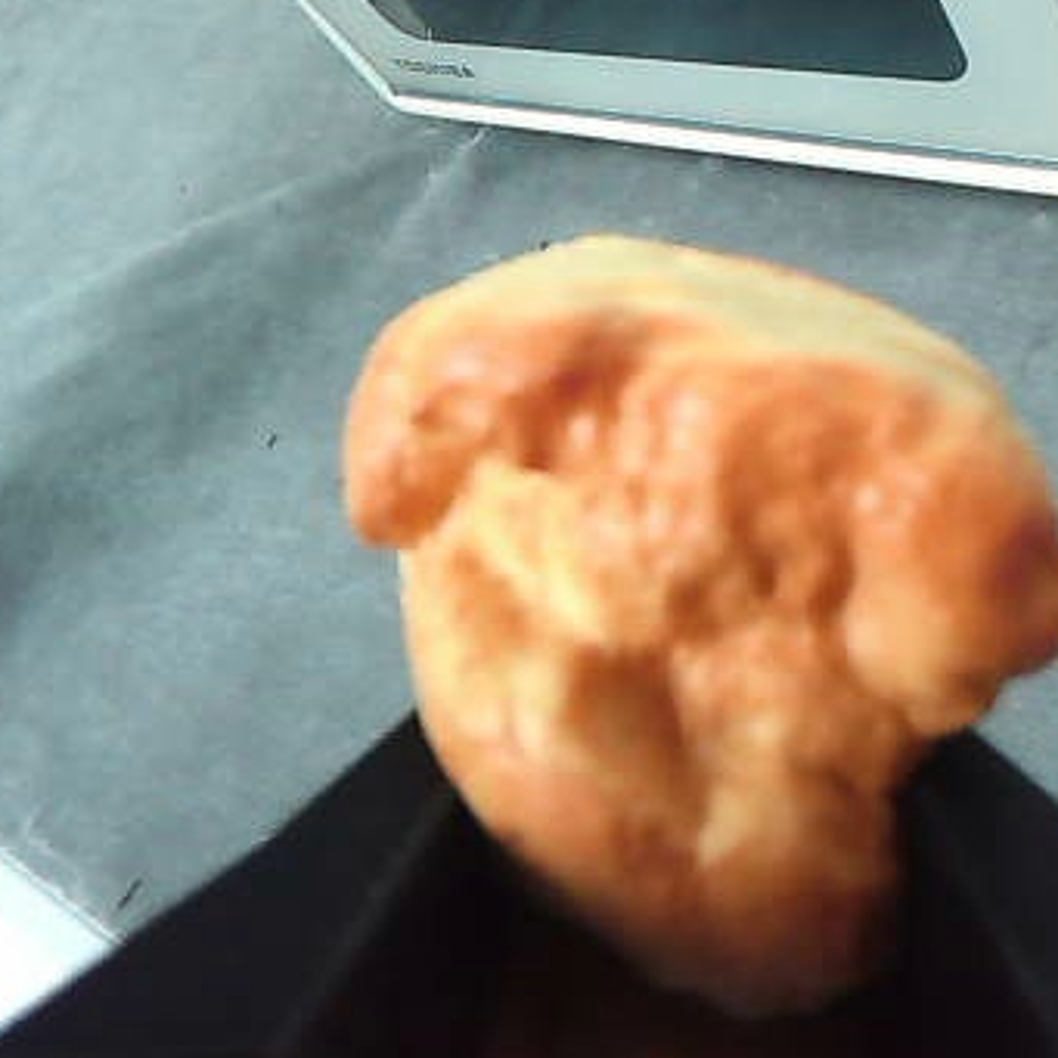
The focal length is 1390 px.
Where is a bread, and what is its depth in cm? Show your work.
Position in the image: (696, 603)
Opposite edges: (355, 386), (931, 740)
Size in the image = sqrt((931 - 355)**2 + (740 - 386)**2) = 676 px
Real size ~ 4.3 cm
Depth = focal length * real size / size in the image = 1390 * 4.3 / 676 = 8.8 cm
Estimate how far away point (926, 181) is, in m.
0.44
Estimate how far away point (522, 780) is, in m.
0.08
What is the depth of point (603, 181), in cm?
51.2
